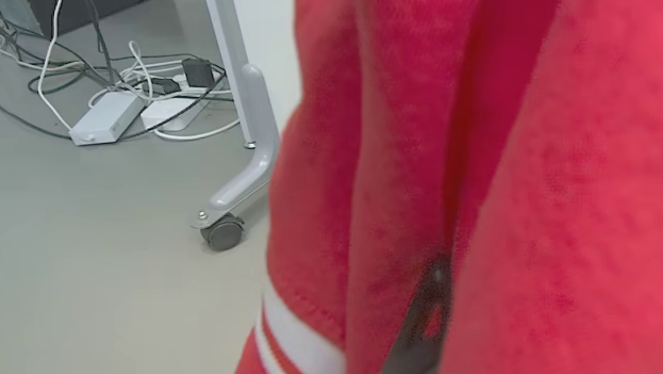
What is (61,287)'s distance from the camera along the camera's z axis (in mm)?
905

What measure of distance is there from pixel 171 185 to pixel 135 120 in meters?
0.30

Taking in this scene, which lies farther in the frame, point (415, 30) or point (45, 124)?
point (45, 124)

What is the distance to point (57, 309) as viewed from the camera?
2.842 ft

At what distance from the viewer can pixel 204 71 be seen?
138.8cm

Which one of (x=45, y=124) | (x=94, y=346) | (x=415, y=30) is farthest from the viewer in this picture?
(x=45, y=124)

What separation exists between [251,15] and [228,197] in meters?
0.28

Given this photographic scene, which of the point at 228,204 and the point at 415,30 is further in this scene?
the point at 228,204

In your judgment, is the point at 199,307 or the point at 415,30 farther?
the point at 199,307

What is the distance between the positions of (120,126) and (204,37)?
22.59 inches

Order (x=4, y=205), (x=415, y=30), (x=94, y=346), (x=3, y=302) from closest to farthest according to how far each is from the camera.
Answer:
(x=415, y=30) < (x=94, y=346) < (x=3, y=302) < (x=4, y=205)

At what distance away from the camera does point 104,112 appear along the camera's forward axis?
1.34 metres

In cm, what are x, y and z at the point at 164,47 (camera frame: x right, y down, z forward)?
(-47.5, -40.5, 174.8)

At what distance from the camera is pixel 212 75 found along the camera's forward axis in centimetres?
139.1

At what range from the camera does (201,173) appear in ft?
3.66

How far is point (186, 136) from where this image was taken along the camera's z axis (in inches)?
48.95

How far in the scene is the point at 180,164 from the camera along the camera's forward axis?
115.3cm

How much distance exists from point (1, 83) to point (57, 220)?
721 millimetres

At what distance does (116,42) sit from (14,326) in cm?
117.3

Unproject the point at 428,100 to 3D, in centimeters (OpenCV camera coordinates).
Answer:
(1.3, -1.2, 7.2)

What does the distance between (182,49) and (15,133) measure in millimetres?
531

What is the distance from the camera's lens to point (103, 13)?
1.98 m

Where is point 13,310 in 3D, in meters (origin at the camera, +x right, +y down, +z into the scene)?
(-0.462, 0.187, 0.879)
